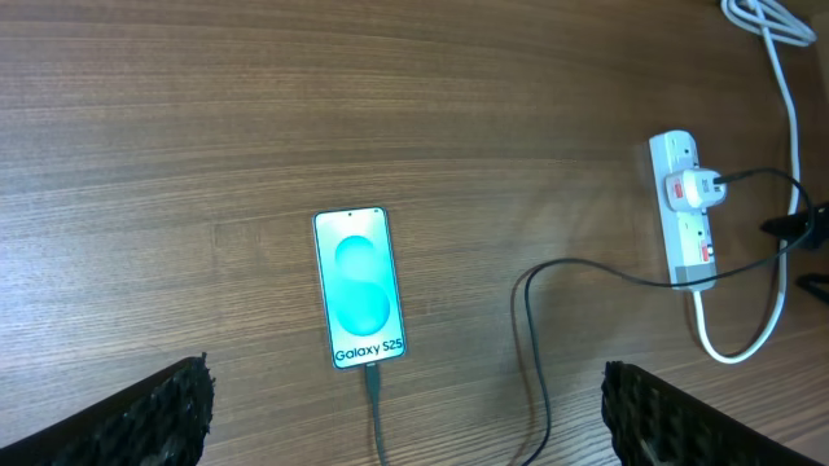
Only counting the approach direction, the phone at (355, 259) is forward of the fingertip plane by 27.6 cm.
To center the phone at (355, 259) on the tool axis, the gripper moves 5.7 cm left and 12.5 cm down.
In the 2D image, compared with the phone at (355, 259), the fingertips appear lower.
